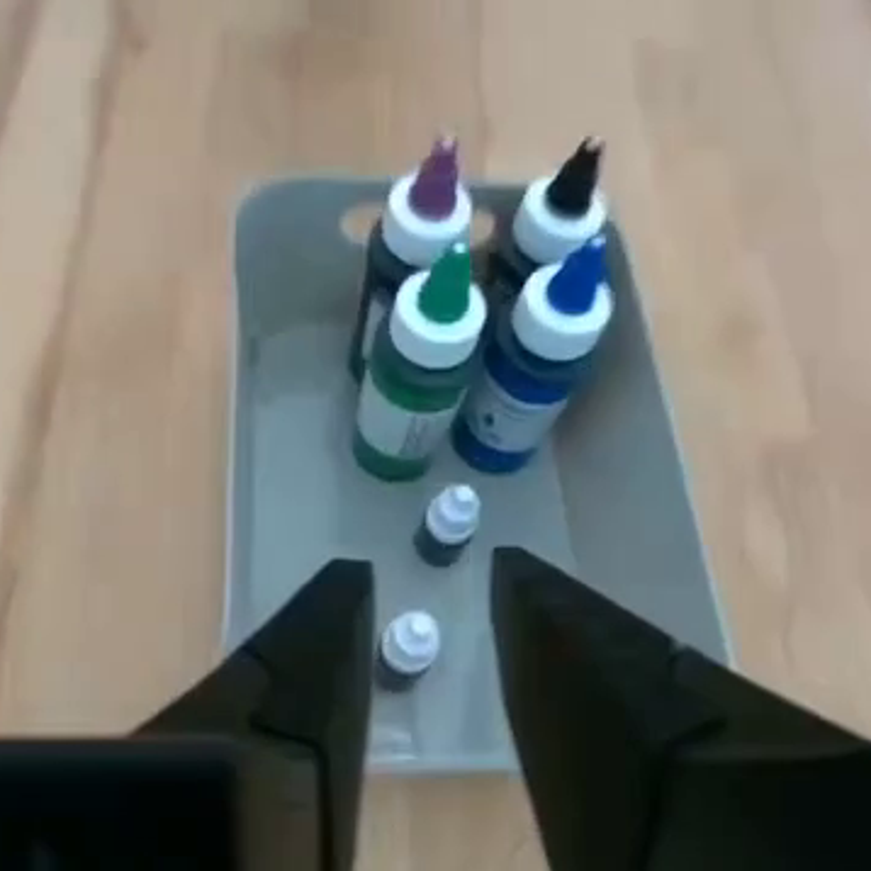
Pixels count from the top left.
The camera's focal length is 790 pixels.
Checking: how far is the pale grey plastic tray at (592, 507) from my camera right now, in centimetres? 29.1 cm
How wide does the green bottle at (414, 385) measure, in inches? 1.2 in
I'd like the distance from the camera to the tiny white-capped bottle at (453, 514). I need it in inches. 10.7 in
